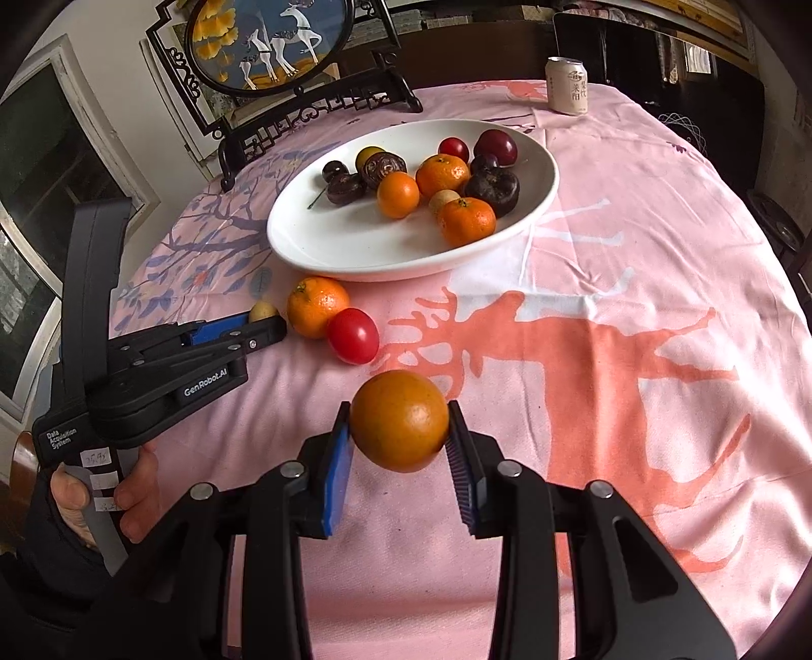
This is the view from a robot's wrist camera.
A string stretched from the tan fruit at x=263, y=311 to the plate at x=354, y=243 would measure 9.1 cm.
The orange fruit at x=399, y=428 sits 9.9 cm from the camera.
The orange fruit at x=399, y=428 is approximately 3.6 cm in width.
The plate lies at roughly 24.3 cm from the camera.
